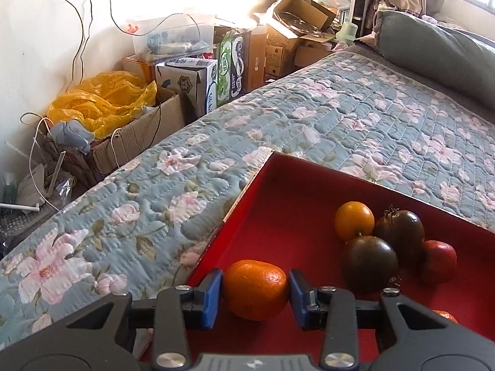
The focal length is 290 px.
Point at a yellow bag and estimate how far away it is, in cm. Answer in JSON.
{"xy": [108, 101], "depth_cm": 85.5}
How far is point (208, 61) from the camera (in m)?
0.94
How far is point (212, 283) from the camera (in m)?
0.12
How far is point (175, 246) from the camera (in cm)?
19.0
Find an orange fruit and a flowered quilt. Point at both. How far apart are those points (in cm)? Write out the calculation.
Orange fruit: pixel (254, 286), depth ~ 12.7 cm
Flowered quilt: pixel (136, 233), depth ~ 19.3 cm
Offset across the image ~ 8.8 cm
Depth offset = 19.3 - 12.7 = 6.6 cm
Straight-line distance = sqrt(offset across the image**2 + depth offset**2) = sqrt(8.8**2 + 6.6**2) = 11.0 cm
